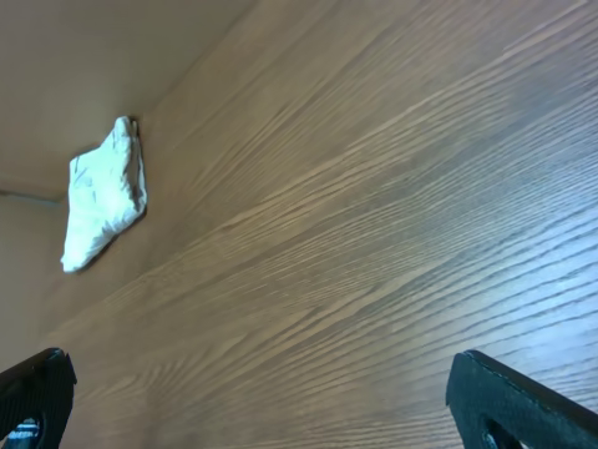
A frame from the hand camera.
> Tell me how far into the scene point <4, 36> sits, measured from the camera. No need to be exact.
25 inches.
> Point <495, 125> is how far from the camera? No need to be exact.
15 inches.
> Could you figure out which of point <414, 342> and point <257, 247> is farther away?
Point <257, 247>.
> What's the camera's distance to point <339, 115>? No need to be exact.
19 inches.
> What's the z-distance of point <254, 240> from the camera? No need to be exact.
21 inches.
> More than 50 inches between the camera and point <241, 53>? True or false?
False.
